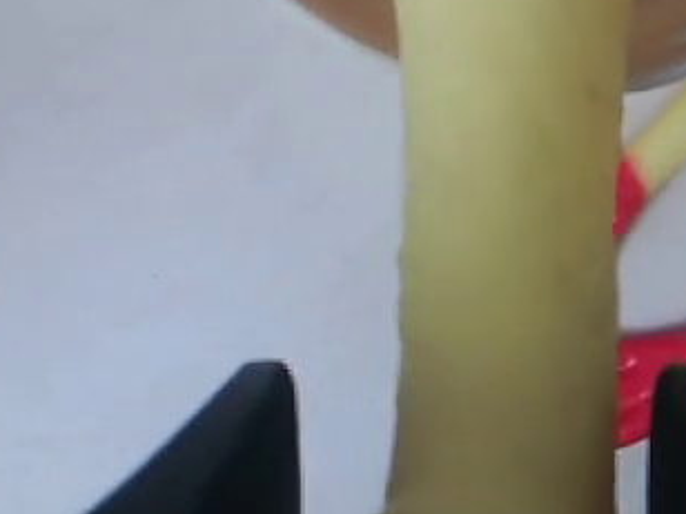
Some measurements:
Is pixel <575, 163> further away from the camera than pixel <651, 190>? nope
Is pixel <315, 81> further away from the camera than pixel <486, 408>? yep
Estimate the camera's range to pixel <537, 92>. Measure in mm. 104
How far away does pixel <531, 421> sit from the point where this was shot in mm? 96
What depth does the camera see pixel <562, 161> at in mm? 103
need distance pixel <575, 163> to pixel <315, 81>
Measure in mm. 194
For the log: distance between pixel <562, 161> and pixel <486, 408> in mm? 25
